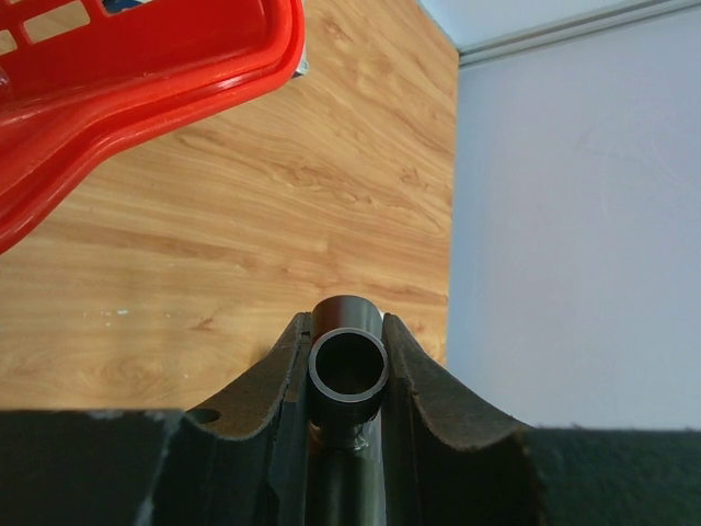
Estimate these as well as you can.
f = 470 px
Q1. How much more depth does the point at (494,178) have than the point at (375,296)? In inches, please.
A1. About 9.2 inches.

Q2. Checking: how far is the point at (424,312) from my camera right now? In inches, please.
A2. About 29.4 inches.

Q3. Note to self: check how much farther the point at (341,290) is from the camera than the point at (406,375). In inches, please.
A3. About 18.6 inches.

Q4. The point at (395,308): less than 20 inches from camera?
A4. No.

